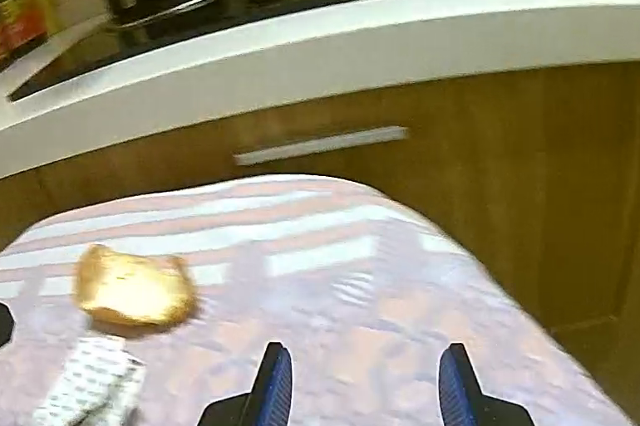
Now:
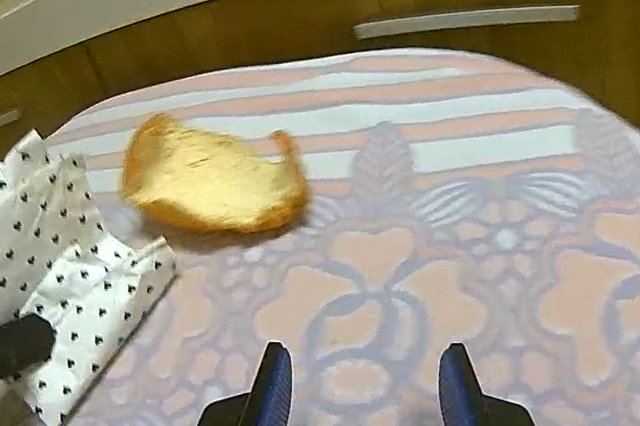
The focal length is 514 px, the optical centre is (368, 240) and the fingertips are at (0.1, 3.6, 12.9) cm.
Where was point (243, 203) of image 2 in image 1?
[155, 305]
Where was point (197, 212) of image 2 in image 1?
[126, 312]
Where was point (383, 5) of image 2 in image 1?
[257, 136]
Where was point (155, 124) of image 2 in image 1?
[95, 251]
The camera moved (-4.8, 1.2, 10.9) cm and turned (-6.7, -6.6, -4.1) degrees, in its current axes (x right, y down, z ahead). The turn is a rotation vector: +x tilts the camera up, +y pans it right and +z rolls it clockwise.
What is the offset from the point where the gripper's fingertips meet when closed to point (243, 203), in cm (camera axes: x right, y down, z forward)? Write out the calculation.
Same point in image 1: (155, 305)
Lens distortion: too large to triangulate
Depth ≈ 21.1 cm
Right of the camera = (x - centre x) * depth / focal length = (243 - 368) * 21.1 / 514 = -5.1 cm
Down from the camera = (y - centre y) * depth / focal length = (203 - 240) * 21.1 / 514 = -1.5 cm
From the fingertips = (right, down, depth) - fingertips = (-5.1, -1.5, 21.1) - (0.1, 3.6, 12.9) = (-5.2, -5.1, 8.2) cm
Between the fingers? no
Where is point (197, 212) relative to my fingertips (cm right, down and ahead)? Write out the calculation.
Same point in image 1: (126, 312)
Lens distortion: too large to triangulate
Depth ≈ 20.4 cm
Right of the camera ≈ -7.1 cm
Down from the camera ≈ -1.2 cm
From the fingertips = (right, down, depth) - fingertips = (-7.1, -1.2, 20.4) - (0.1, 3.6, 12.9) = (-7.2, -4.8, 7.5) cm
Between the fingers? no
